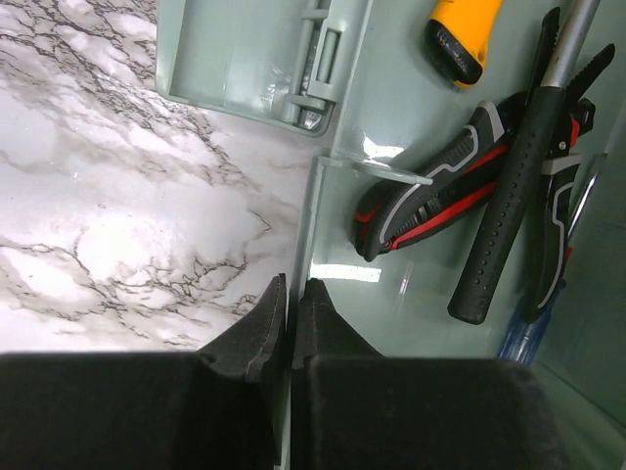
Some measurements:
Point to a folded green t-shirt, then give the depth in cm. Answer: I don't see any folded green t-shirt in this image.
Does the gap between the lens and the yellow handle at (x=465, y=34) exceed 40 centimeters? (yes/no) Answer: no
